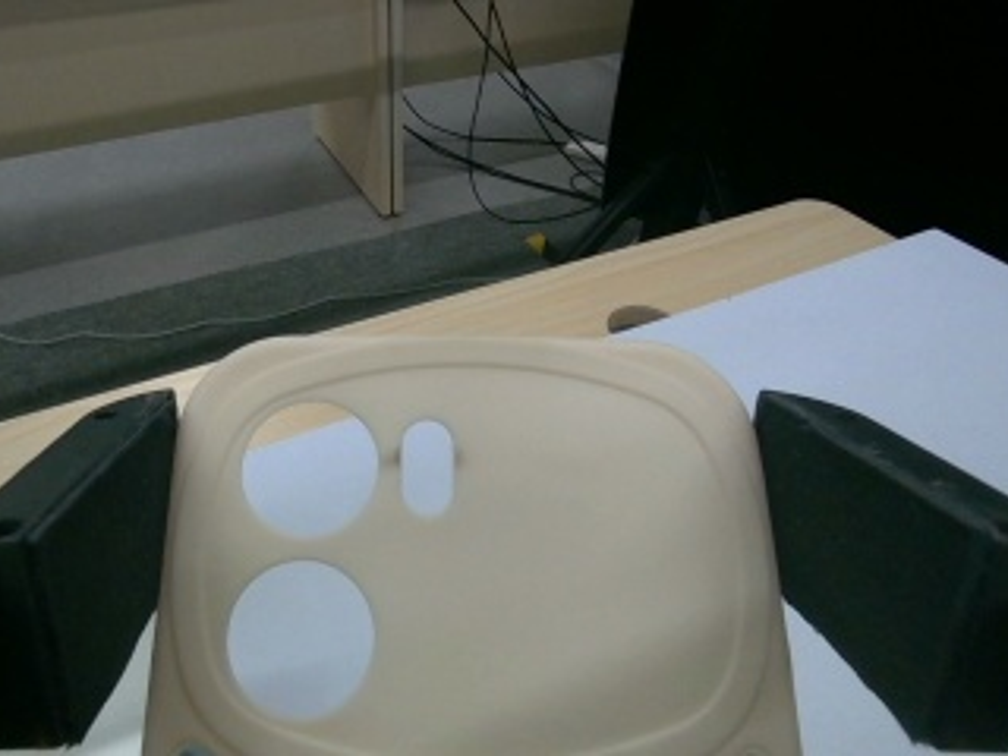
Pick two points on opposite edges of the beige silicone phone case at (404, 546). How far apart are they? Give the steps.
Actual size ≈ 7.7 cm
Edges: (168, 546), (770, 546)
Size in pixels = 770 - 168 = 602 px
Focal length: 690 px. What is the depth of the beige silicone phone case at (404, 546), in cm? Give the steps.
Distance from the camera = focal length × actual size / size in pixels = 690 × 7.7 / 602 = 8.8 cm
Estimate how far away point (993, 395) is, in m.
0.380
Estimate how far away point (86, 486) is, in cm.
7.0
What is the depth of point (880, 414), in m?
0.373
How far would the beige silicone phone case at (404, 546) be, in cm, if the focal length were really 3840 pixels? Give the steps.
Distance from the camera = focal length × actual size / size in pixels = 3840 × 7.7 / 602 = 49.1 cm
